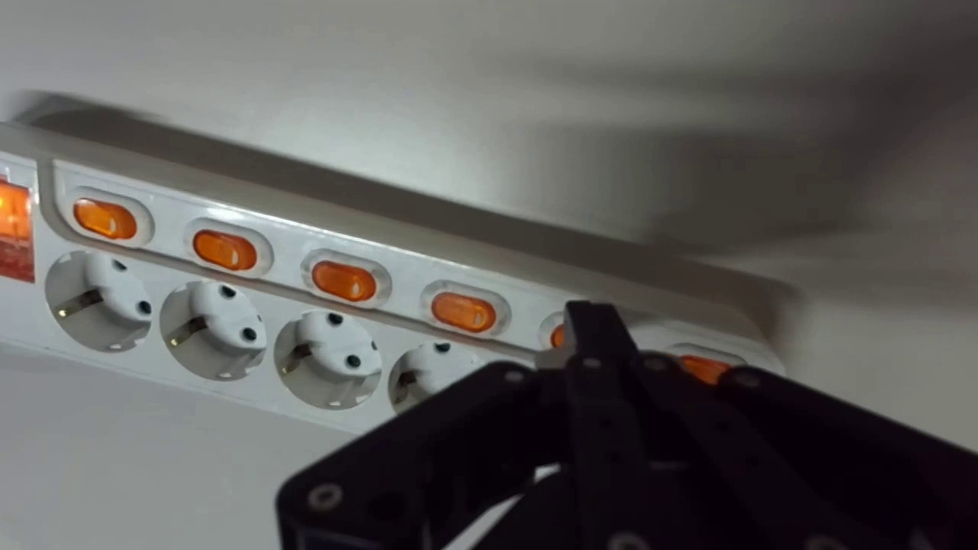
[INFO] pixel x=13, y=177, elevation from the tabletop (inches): 1.4
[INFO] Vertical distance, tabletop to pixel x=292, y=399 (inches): 1.6
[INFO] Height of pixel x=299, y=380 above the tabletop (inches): 1.4
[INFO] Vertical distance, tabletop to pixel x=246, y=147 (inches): 0.0
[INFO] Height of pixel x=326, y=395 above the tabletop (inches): 1.4
